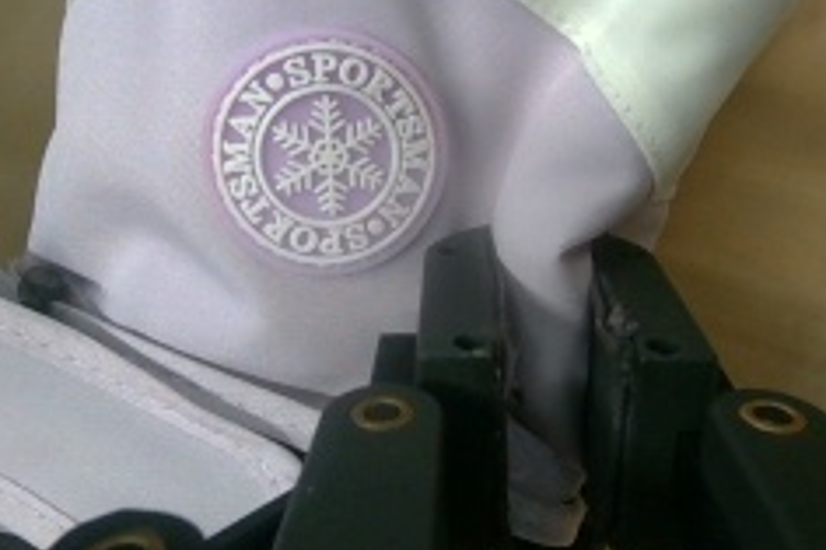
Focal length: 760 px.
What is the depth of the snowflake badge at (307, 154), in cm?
9.0
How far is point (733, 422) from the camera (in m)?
0.069
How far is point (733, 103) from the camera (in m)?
0.188
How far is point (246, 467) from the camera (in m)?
0.097
